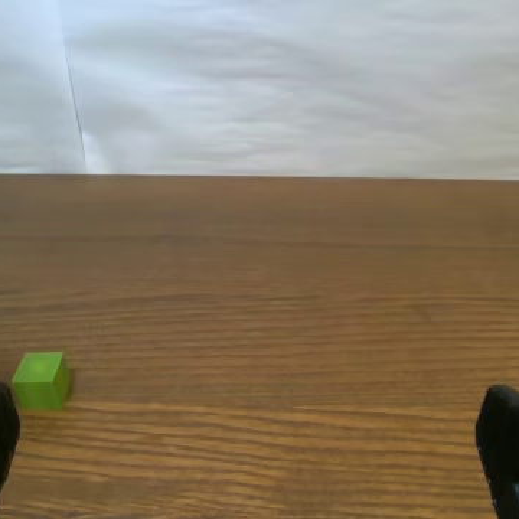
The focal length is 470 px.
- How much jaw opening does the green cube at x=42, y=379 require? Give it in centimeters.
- About 3.5 cm, judging by the image.
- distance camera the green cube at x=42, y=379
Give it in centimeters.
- Somewhere near 29.3 cm.
